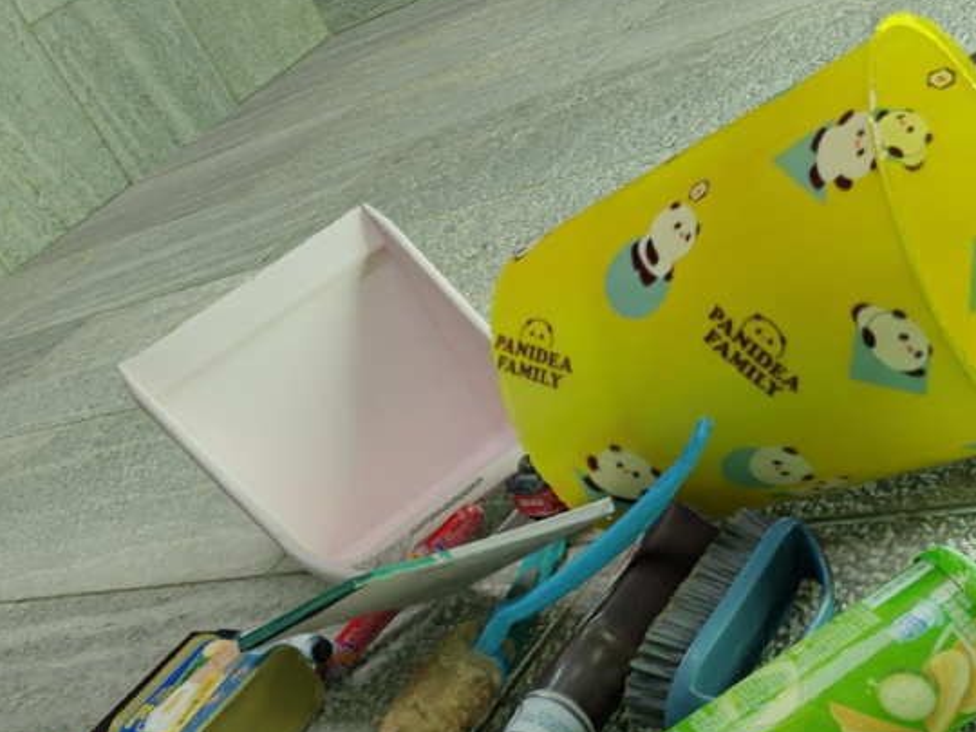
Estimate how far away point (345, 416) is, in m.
1.04
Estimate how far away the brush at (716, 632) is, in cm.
79.4
